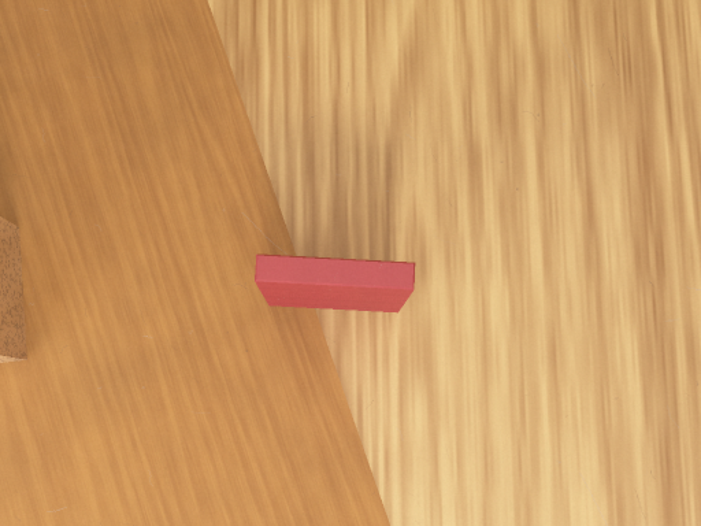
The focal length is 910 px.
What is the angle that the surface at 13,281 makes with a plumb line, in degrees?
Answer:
0
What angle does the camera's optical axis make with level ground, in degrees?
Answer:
81
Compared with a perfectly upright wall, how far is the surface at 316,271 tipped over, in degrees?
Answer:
90
